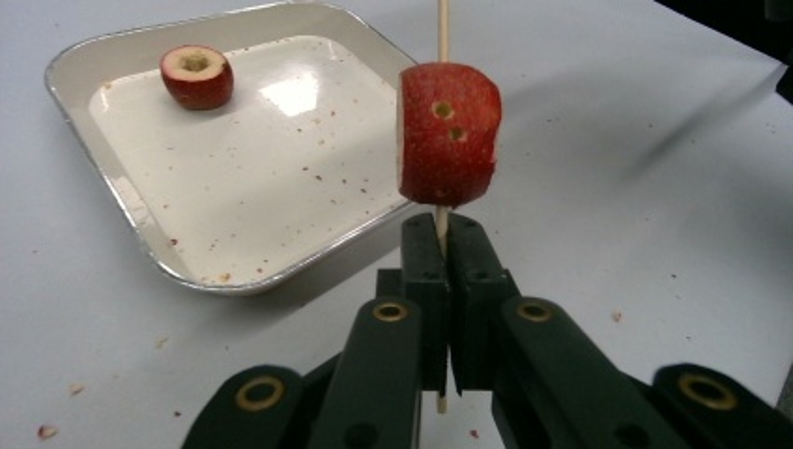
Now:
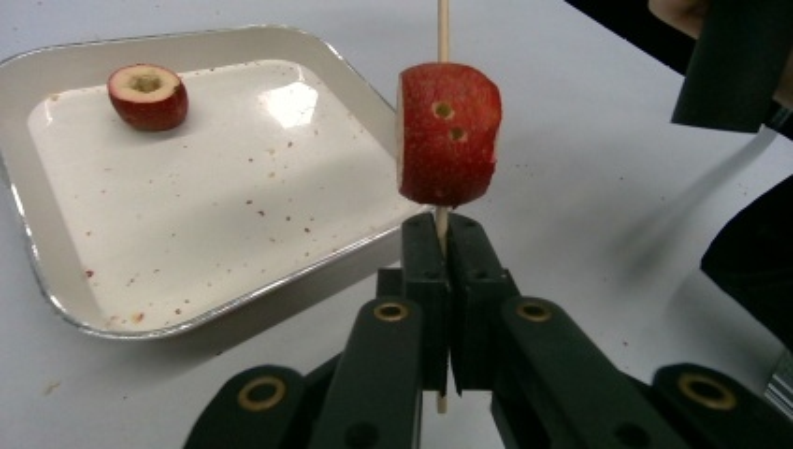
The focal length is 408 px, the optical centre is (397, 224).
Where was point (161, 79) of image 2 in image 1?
[208, 58]
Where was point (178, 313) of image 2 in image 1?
[260, 271]
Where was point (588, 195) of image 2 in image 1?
[619, 143]
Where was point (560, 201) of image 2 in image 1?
[593, 150]
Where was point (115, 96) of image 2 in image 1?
[169, 77]
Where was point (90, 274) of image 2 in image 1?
[175, 242]
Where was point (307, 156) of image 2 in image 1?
[351, 123]
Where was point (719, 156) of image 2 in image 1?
[743, 98]
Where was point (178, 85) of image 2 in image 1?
[225, 62]
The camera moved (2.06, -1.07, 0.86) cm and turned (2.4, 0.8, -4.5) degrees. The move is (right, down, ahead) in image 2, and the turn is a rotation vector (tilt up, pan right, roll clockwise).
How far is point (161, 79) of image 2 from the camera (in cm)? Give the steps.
Match in image 1: (208, 58)
Lens distortion: small
Corrected for the turn = (208, 58) rotated by (-2.4, -0.8, 4.5) degrees = (217, 62)
Shift in x = 217 − 161 = 56 px
Pixels from centre = 217 − 397 = -180 px
Depth = (focal length × move right − pixels from centre × move ahead) / shift = (408 × 2.06 − (-180) × 0.86) / 56 = (840.48 − (-154.8)) / 56 = 995.28 / 56 = 17.8 cm
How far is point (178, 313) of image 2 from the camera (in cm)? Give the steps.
Match in image 1: (260, 271)
Lens distortion: small
Corrected for the turn = (260, 271) rotated by (-2.4, -0.8, 4.5) degrees = (249, 277)
Shift in x = 249 − 178 = 71 px
Pixels from centre = 249 − 397 = -148 px
Depth = (focal length × move right − pixels from centre × move ahead) / shift = (408 × 2.06 − (-148) × 0.86) / 71 = (840.48 − (-127.28)) / 71 = 967.76 / 71 = 13.6 cm
